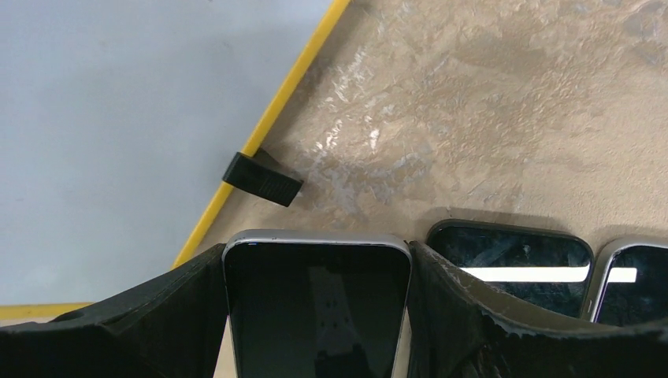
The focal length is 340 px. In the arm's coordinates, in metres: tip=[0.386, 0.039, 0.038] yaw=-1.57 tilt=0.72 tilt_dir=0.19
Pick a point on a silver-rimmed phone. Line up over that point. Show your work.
Silver-rimmed phone: at (315, 316)
Going straight down, the gripper lands at: (321, 249)
Offset right in the image ≈ 0.001 m
Offset up in the image ≈ -0.022 m
Image right, in the arm's axes = (cos(yaw), sin(yaw)) = (cos(-1.57), sin(-1.57)) = (0.001, -1.000)
Image up, in the arm's axes = (-sin(yaw), cos(yaw)) = (1.000, 0.001)
Move = offset right × image right + offset up × image up = 0.001 × (0.001, -1.000) + (-0.022) × (1.000, 0.001) = (-0.022, -0.001) m
Goal = tip + move = (0.386, 0.039) + (-0.022, -0.001) = (0.364, 0.038) m
Length of the move = √((-0.022)² + (-0.001)²) = 0.022 m
Lined up already (within 0.02 m)? 0.022 ≥ 0.02, so no
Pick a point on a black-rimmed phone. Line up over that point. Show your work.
Black-rimmed phone: at (512, 251)
Going straight down, the gripper lands at: (321, 249)
Offset right in the image ≈ 0.083 m
Offset up in the image ≈ -0.001 m
Image right, in the arm's axes = (cos(yaw), sin(yaw)) = (cos(-1.57), sin(-1.57)) = (0.001, -1.000)
Image up, in the arm's axes = (-sin(yaw), cos(yaw)) = (1.000, 0.001)
Move = offset right × image right + offset up × image up = 0.083 × (0.001, -1.000) + (-0.001) × (1.000, 0.001) = (-0.001, -0.083) m
Goal = tip + move = (0.386, 0.039) + (-0.001, -0.083) = (0.385, -0.044) m
Length of the move = √((-0.001)² + (-0.083)²) = 0.083 m
Lined up already (within 0.02 m)? 0.083 ≥ 0.02, so no
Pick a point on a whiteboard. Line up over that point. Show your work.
Whiteboard: at (118, 102)
Going straight down, the gripper lands at: (321, 249)
Offset right in the image ≈ -0.055 m
Offset up in the image ≈ 0.057 m
Image right, in the arm's axes = (cos(yaw), sin(yaw)) = (cos(-1.57), sin(-1.57)) = (0.001, -1.000)
Image up, in the arm's axes = (-sin(yaw), cos(yaw)) = (1.000, 0.001)
Move = offset right × image right + offset up × image up = -0.055 × (0.001, -1.000) + 0.057 × (1.000, 0.001) = (0.057, 0.055) m
Goal = tip + move = (0.386, 0.039) + (0.057, 0.055) = (0.443, 0.094) m
Length of the move = √(0.057² + 0.055²) = 0.079 m
Lined up already (within 0.02 m)? 0.079 ≥ 0.02, so no
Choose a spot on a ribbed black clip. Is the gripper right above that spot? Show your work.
Ribbed black clip: at (263, 179)
Going straight down, the gripper lands at: (321, 249)
Offset right in the image ≈ -0.021 m
Offset up in the image ≈ 0.031 m
Image right, in the arm's axes = (cos(yaw), sin(yaw)) = (cos(-1.57), sin(-1.57)) = (0.001, -1.000)
Image up, in the arm's axes = (-sin(yaw), cos(yaw)) = (1.000, 0.001)
Move = offset right × image right + offset up × image up = -0.021 × (0.001, -1.000) + 0.031 × (1.000, 0.001) = (0.031, 0.021) m
Goal = tip + move = (0.386, 0.039) + (0.031, 0.021) = (0.417, 0.060) m
Length of the move = √(0.031² + 0.021²) = 0.037 m
Lined up (within 0.02 m)? 0.037 ≥ 0.02, so no
